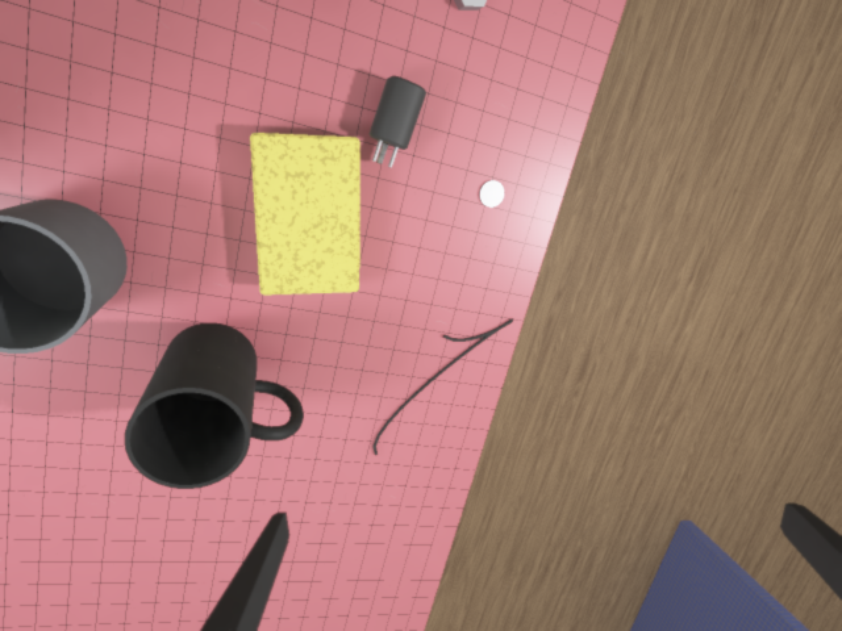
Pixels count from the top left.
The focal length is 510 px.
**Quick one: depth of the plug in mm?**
355

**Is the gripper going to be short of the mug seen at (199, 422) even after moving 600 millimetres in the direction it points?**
No

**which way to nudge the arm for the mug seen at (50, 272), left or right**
left

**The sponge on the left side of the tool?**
Yes

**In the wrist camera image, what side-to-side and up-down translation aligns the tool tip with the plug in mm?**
47 to the left / 94 up

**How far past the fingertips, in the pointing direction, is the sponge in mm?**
278

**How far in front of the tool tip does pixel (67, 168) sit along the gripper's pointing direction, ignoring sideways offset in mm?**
262

